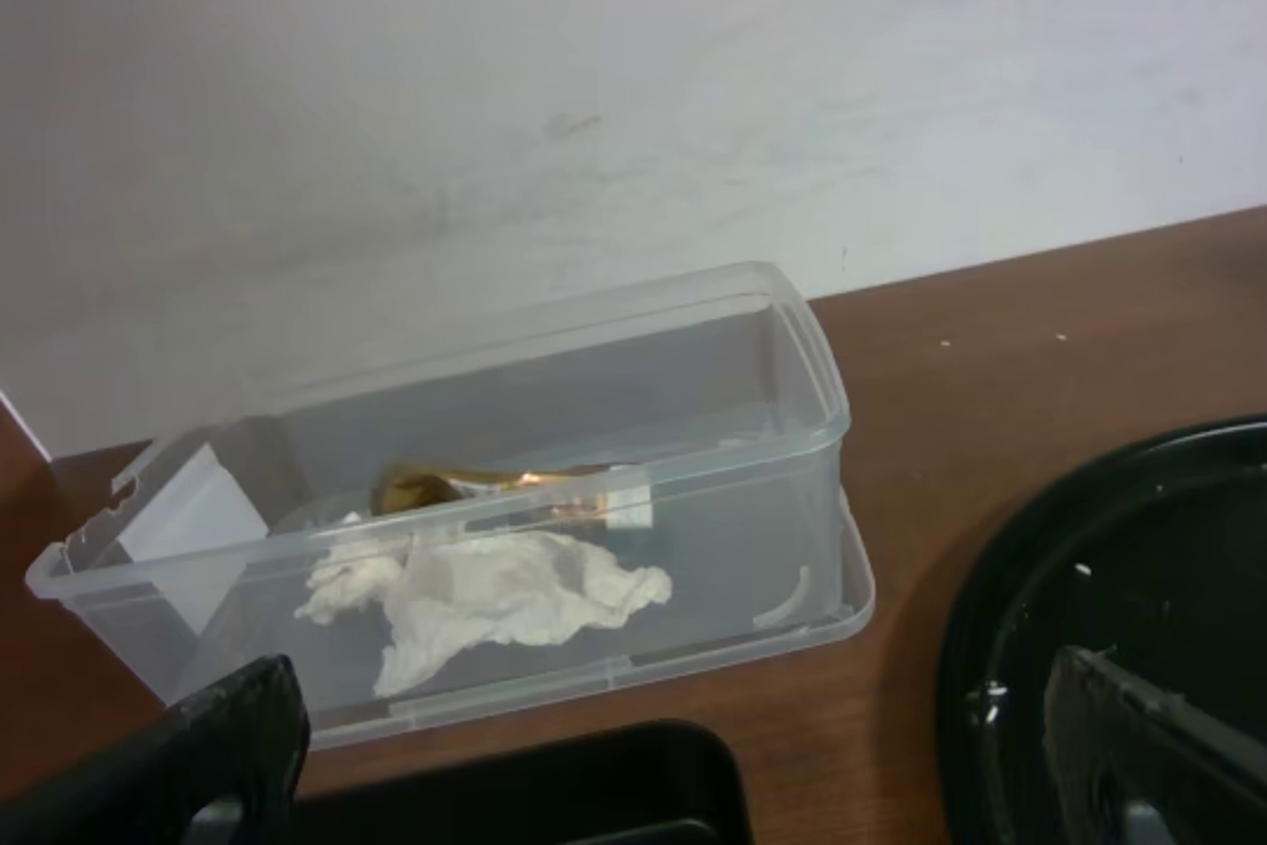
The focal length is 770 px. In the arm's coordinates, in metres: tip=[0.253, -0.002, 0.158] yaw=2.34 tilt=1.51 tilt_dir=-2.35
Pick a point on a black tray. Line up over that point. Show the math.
Black tray: at (1218, 559)
Going straight down, the gripper lands: below the picture
Offset right in the picture ≈ 0.191 m
Offset up in the picture ≈ 0.176 m
Picture right, in the arm's axes = (cos(yaw), sin(yaw)) = (cos(2.34), sin(2.34)) = (-0.696, 0.718)
Picture up, in the arm's axes = (-sin(yaw), cos(yaw)) = (-0.718, -0.696)
Move = offset right × picture right + offset up × picture up = 0.191 × (-0.696, 0.718) + 0.176 × (-0.718, -0.696) = (-0.259, 0.015) m
New position = tip + move = (0.253, -0.002) + (-0.259, 0.015) = (-0.006, 0.013) m
Distance to move = √((-0.259)² + 0.015²) = 0.259 m
Lined up before the move (within 0.02 m)? 0.259 ≥ 0.02, so no
